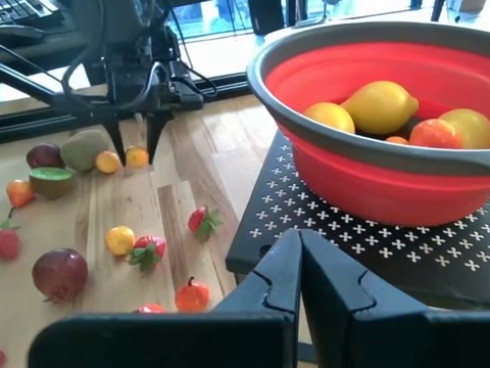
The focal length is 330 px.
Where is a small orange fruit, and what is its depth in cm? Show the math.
Position in the image: (118, 239)
Endpoints: (119, 226), (119, 256)
Size in the image = 256 − 226 = 30 px
Physical size ≈ 3.2 cm
Depth = focal length × physical size ÷ size in the image = 330 × 3.2 ÷ 30 = 35.2 cm
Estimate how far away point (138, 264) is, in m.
0.35
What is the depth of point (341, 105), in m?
0.28
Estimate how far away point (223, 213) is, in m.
0.42
